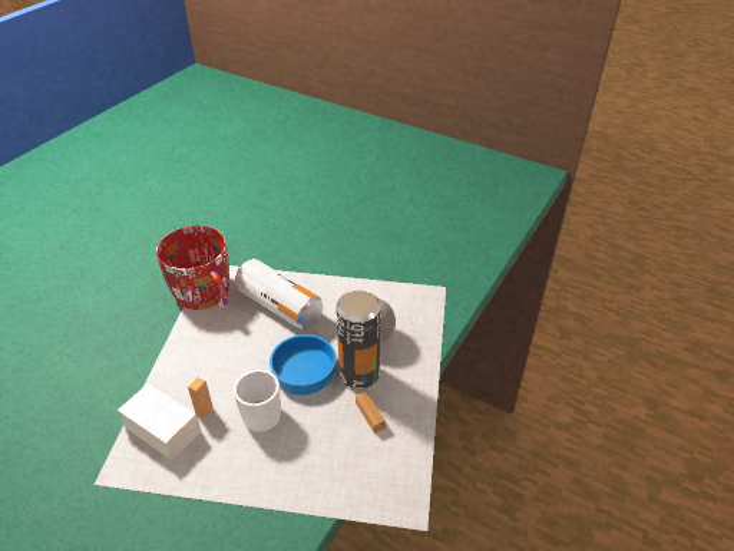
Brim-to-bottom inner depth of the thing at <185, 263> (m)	0.082 m
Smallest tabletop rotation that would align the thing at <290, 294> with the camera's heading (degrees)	51 degrees
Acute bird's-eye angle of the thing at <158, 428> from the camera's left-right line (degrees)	34 degrees
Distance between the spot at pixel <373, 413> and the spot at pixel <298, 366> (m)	0.129 m
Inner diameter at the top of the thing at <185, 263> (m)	0.095 m
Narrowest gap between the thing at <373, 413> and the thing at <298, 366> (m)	0.044 m
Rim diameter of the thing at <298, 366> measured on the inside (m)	0.080 m
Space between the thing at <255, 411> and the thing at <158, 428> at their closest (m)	0.048 m
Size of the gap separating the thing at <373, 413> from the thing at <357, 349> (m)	0.013 m
